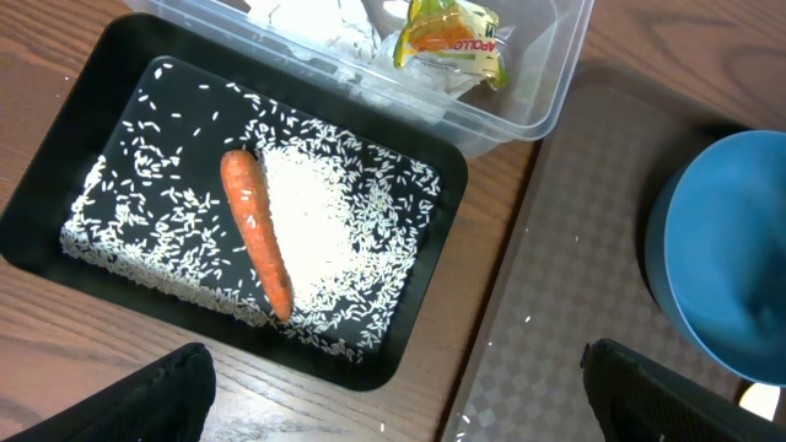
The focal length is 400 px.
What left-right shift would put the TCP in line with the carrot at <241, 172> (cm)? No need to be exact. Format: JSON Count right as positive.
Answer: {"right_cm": -11}
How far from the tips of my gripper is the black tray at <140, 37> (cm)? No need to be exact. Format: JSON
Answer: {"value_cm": 31}
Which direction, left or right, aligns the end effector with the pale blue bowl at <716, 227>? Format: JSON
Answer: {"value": "right"}
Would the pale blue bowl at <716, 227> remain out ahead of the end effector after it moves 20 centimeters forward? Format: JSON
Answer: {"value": true}
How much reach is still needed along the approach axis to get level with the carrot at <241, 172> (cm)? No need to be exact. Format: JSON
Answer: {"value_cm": 20}
